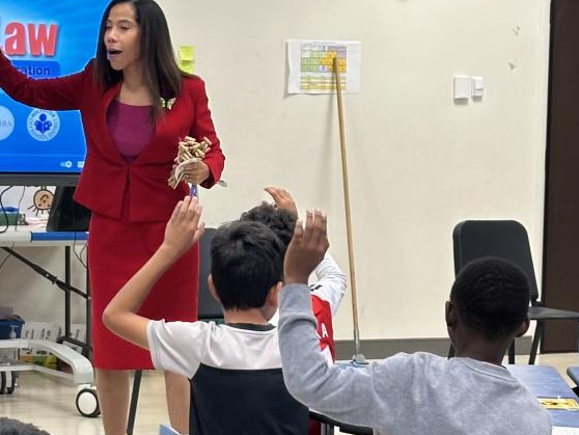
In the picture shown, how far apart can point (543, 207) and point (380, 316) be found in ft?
3.56

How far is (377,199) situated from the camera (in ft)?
23.0

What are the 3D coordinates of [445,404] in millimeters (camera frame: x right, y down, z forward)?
(265, 317, 2336)

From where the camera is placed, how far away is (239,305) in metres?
2.85

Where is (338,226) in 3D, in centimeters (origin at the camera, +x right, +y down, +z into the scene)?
(25, 5, 694)

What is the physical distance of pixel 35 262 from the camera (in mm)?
6501

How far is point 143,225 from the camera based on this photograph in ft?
13.2

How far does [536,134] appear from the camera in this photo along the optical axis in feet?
23.9

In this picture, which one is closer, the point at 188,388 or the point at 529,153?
the point at 188,388

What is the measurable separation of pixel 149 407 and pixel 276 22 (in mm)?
2077

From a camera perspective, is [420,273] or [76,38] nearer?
[76,38]

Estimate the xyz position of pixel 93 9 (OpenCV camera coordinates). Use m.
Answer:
(-0.81, -0.86, 5.63)

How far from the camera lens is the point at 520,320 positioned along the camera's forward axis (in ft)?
7.97

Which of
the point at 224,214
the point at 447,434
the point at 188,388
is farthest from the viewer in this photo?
the point at 224,214

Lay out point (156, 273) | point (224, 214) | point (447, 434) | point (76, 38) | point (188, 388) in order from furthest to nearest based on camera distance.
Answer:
point (224, 214) → point (76, 38) → point (188, 388) → point (156, 273) → point (447, 434)

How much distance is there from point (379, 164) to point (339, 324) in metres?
0.85

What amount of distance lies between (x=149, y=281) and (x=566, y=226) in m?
4.80

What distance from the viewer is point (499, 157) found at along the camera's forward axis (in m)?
7.24

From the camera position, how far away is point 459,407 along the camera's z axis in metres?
2.34

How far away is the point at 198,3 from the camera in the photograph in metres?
6.59

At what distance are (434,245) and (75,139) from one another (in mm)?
2289

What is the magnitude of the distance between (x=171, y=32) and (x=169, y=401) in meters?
3.03

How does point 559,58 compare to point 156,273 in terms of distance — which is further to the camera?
point 559,58
